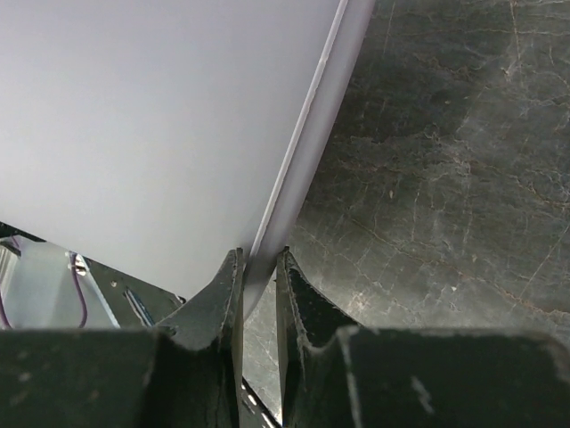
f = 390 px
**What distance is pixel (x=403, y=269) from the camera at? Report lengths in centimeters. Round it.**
29

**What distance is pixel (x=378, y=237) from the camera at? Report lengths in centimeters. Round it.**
30

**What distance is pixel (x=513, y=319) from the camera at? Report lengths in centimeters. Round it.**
24

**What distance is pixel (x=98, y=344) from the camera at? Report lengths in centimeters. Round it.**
3

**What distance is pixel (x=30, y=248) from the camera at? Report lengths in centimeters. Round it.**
76

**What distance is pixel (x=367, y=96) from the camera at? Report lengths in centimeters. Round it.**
31

